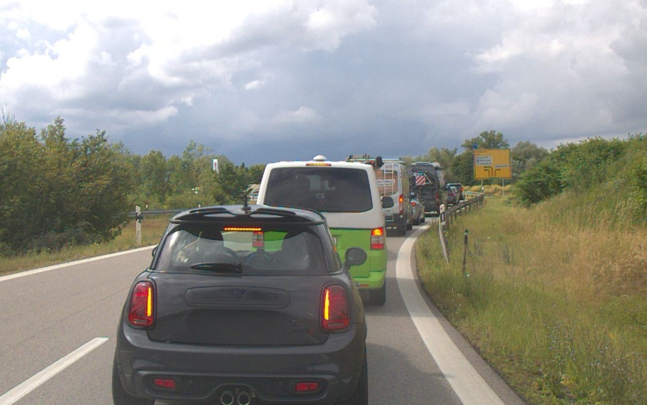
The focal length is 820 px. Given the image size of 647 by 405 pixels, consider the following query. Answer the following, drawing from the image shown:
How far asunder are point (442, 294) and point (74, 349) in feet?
20.9

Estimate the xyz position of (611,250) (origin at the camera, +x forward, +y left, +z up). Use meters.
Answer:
(15.66, -5.36, -0.85)

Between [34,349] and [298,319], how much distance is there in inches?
153

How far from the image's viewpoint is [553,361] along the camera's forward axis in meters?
7.82

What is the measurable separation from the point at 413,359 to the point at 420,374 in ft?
2.00

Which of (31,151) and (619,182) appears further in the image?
(619,182)

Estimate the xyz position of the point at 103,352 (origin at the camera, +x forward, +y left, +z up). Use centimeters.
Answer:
(787, 214, -139)

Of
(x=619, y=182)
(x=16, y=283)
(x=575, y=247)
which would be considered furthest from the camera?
(x=619, y=182)

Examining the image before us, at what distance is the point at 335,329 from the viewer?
201 inches

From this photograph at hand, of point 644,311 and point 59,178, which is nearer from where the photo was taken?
point 644,311

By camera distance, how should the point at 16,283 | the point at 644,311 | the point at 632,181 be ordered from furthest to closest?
1. the point at 632,181
2. the point at 16,283
3. the point at 644,311

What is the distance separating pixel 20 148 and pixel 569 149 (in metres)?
54.7

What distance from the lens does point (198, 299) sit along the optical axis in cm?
523

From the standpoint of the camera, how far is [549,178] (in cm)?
6990

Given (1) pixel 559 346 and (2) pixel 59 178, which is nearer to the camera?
(1) pixel 559 346

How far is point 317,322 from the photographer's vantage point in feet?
17.2

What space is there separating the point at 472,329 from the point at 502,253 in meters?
11.6

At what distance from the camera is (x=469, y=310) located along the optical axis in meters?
10.9

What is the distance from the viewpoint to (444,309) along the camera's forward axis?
11.2 meters

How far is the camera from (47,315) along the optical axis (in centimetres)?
1015

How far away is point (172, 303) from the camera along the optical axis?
17.4 feet

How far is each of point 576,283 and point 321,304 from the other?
965cm

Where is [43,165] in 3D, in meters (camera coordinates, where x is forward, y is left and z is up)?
(27.49, 9.58, 1.20)
